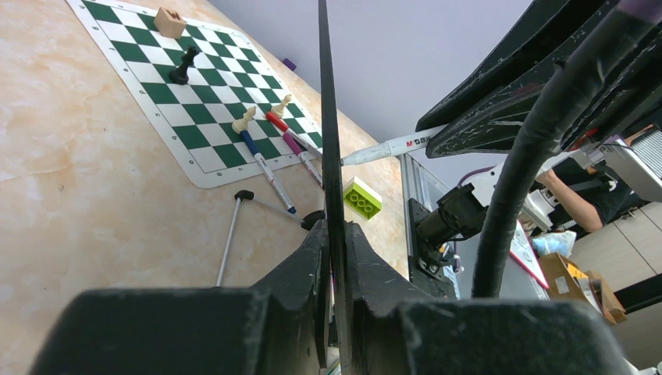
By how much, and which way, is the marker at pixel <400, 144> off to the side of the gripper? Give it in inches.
1.5 inches to the right
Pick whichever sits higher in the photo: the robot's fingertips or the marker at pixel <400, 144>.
the marker at pixel <400, 144>
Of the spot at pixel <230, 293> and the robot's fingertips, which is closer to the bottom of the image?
the spot at pixel <230, 293>
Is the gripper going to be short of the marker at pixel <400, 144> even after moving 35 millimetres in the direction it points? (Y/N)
Y
